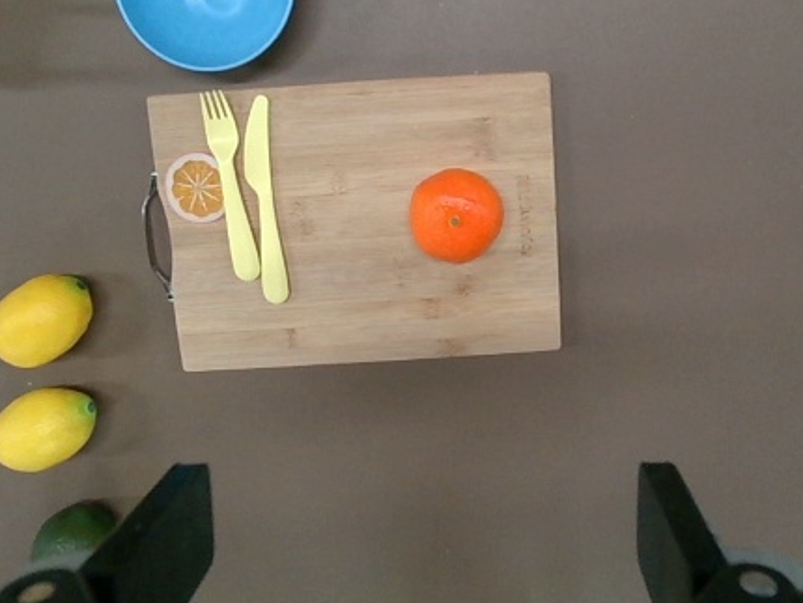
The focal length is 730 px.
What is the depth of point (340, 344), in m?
0.62
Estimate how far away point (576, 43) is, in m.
0.60
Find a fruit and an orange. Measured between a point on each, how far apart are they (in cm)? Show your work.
Fruit: pixel (38, 323), depth ≈ 57.5 cm
Orange: pixel (195, 187), depth ≈ 59.5 cm
Difference across the image ≈ 16.2 cm
Depth difference = 59.5 − 57.5 = 2.0 cm
Straight-line distance = √(difference across the image² + depth difference²) = √(16.2² + 2.0²) = 16.3 cm
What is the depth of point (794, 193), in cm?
62.2
